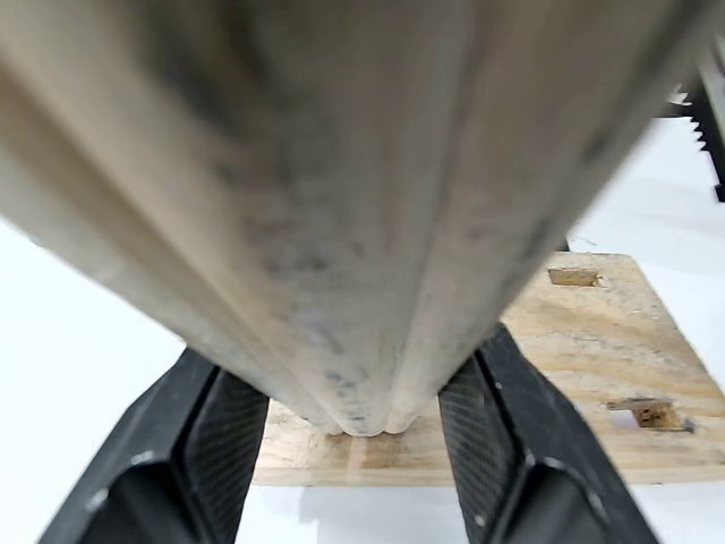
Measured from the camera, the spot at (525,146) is 2.9 centimeters away.
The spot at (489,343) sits 6.7 centimeters from the camera.
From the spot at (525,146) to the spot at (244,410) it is 6.7 centimeters.
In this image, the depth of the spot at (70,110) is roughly 2.7 centimeters.
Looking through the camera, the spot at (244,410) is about 7.1 centimeters away.
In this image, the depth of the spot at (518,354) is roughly 6.6 centimeters.
